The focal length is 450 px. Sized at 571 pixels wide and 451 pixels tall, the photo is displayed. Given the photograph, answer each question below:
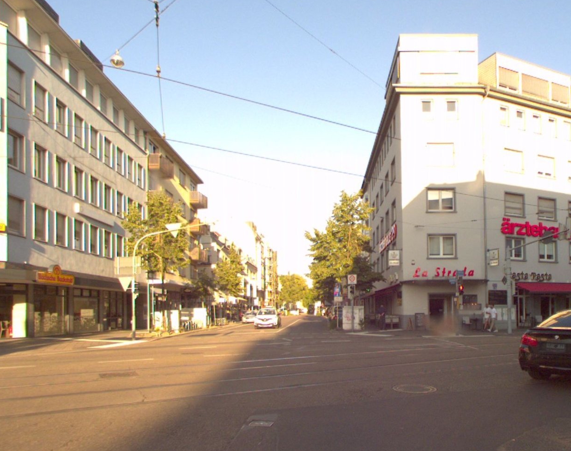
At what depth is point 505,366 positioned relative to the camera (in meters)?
10.0

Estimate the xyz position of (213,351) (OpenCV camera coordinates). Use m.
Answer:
(-2.51, 4.47, 15.93)

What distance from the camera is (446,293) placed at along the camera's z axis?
28828 millimetres

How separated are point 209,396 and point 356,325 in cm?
2413

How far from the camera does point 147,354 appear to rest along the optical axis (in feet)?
50.5

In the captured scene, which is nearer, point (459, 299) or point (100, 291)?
point (459, 299)

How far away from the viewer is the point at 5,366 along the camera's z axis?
13290 mm

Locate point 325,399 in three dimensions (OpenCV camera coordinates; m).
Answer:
(0.66, 2.75, 6.85)

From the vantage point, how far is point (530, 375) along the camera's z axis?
800cm

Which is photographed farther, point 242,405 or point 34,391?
point 34,391

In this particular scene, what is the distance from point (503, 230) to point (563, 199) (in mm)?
6803

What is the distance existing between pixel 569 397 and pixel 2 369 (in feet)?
43.7

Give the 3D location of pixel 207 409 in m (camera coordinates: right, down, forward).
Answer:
(-1.12, 2.66, 6.39)

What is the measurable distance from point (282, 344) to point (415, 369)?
9346 mm

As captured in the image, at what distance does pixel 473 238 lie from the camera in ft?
96.1

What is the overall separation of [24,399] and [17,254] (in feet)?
56.0

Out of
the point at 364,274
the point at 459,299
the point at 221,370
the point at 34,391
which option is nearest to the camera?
the point at 34,391

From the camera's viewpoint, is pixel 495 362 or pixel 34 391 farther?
pixel 495 362

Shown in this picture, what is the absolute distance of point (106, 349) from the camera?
18.9 m

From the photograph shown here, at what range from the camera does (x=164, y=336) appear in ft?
90.9

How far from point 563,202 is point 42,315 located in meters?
38.0

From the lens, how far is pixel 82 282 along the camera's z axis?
2462 centimetres

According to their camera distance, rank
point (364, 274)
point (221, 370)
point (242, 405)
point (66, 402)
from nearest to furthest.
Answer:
1. point (242, 405)
2. point (66, 402)
3. point (221, 370)
4. point (364, 274)
